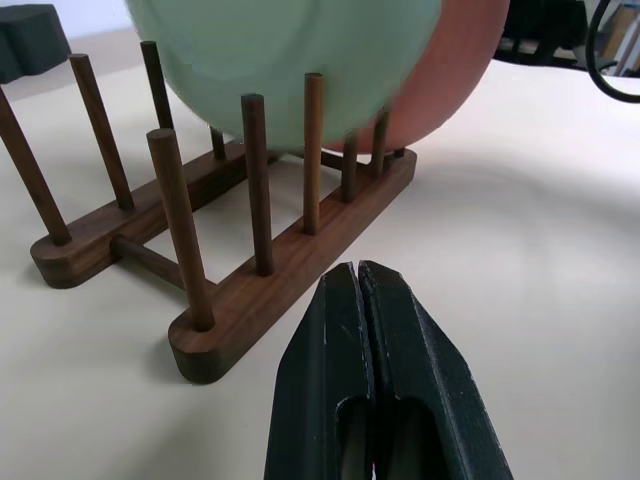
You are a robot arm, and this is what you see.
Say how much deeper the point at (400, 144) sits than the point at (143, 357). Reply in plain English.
Subtracting the depth of the point at (143, 357) from that of the point at (400, 144) gives 9.6 centimeters.
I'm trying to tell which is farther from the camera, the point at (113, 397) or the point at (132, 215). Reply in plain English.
Between the point at (113, 397) and the point at (132, 215), the more distant from the lens is the point at (132, 215).
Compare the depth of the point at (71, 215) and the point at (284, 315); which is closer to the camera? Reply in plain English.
Between the point at (71, 215) and the point at (284, 315), the lens is nearest to the point at (284, 315).
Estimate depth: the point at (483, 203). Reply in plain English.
The camera sees the point at (483, 203) at a depth of 26.2 centimeters.
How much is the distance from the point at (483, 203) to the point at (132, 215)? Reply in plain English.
The distance from the point at (483, 203) to the point at (132, 215) is 21.4 centimeters.
